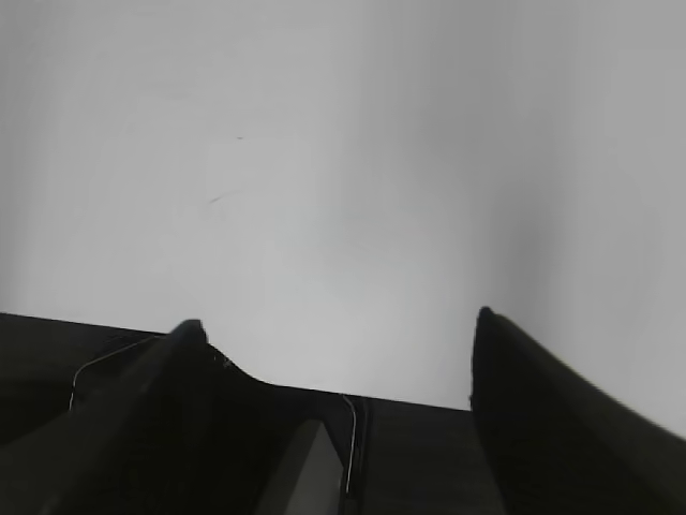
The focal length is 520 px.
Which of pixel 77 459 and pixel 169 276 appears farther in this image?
pixel 169 276

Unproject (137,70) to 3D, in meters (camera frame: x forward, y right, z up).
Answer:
(0.379, -0.149, 0.120)

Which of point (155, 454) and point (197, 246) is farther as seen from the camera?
point (197, 246)

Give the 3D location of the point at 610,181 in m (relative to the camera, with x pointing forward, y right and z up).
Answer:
(0.357, 0.178, 0.038)

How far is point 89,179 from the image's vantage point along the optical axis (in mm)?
379

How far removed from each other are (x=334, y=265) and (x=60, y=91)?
234mm

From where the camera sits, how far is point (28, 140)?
38.2 centimetres

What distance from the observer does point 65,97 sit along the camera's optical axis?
0.382 m

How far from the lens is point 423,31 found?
0.368 metres

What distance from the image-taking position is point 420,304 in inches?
14.24

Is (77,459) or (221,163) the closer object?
(77,459)

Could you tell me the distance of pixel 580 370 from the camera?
0.354 meters

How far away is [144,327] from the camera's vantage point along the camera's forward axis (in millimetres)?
372

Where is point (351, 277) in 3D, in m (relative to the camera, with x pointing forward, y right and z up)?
(0.365, 0.004, -0.027)

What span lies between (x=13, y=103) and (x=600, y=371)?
0.452 meters

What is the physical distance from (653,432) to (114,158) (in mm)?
379

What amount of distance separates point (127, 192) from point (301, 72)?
0.495ft

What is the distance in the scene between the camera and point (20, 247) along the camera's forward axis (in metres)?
0.380

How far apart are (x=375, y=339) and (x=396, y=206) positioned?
9.3 centimetres

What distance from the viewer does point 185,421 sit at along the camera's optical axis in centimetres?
10.1
